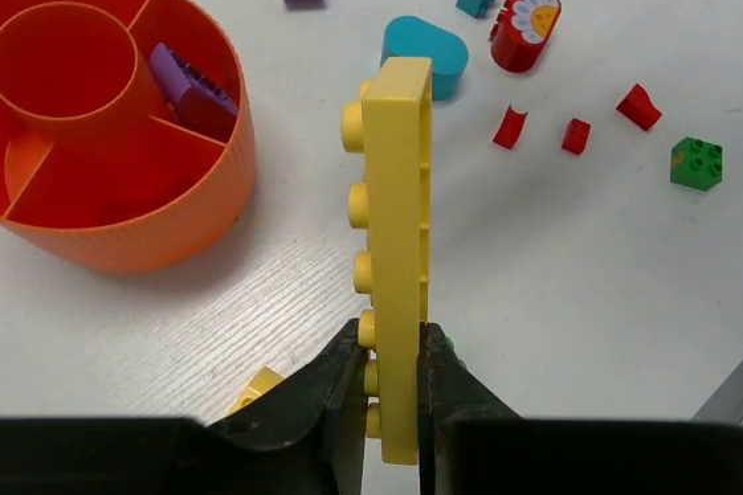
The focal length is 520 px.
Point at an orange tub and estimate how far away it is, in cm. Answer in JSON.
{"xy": [113, 188], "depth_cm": 28.7}
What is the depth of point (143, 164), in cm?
27.8
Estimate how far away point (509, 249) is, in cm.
37.2
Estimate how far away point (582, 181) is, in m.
0.40
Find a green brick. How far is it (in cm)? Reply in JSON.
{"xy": [695, 159], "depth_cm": 39.7}
